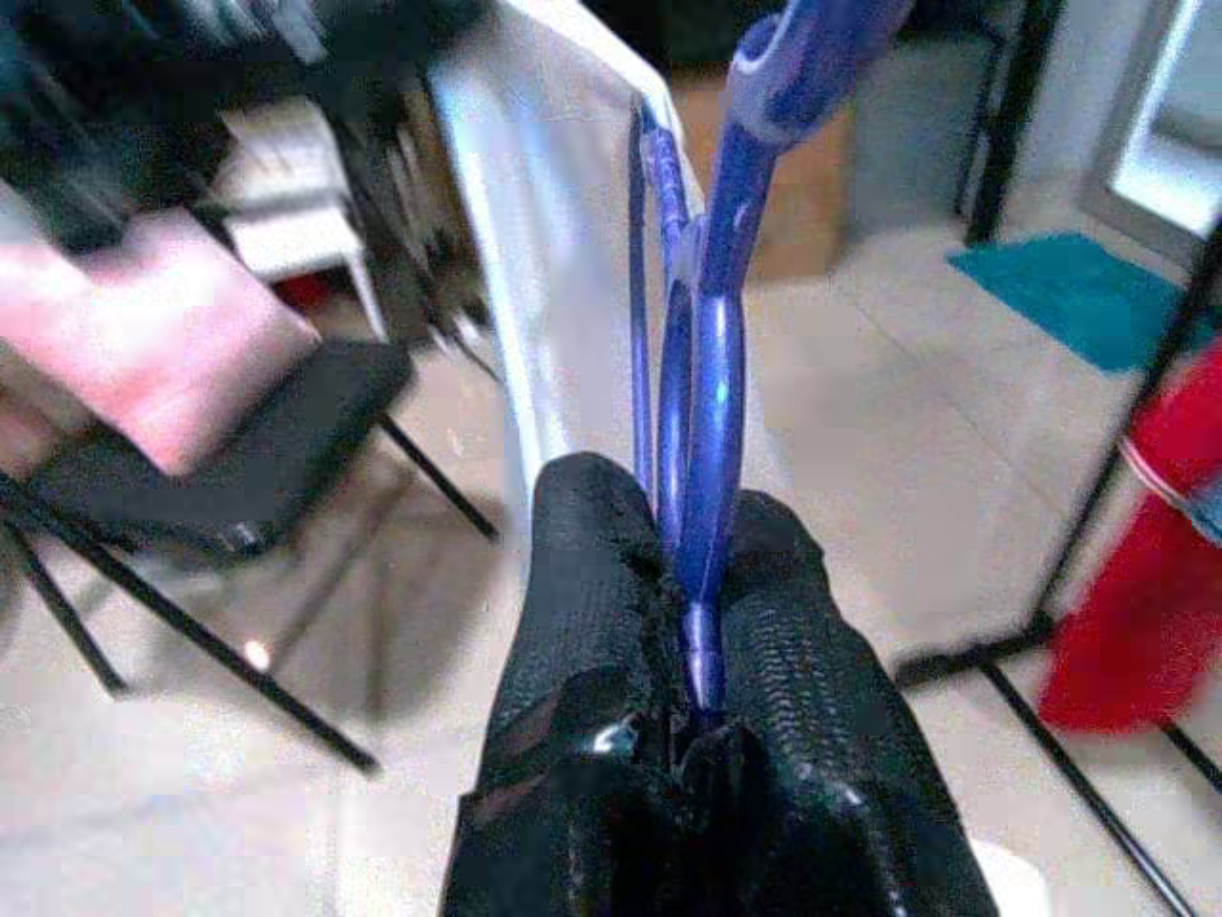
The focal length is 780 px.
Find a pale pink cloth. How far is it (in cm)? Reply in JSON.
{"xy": [155, 329], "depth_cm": 83.5}
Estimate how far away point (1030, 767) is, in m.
0.894
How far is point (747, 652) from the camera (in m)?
0.064
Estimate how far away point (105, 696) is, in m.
1.081
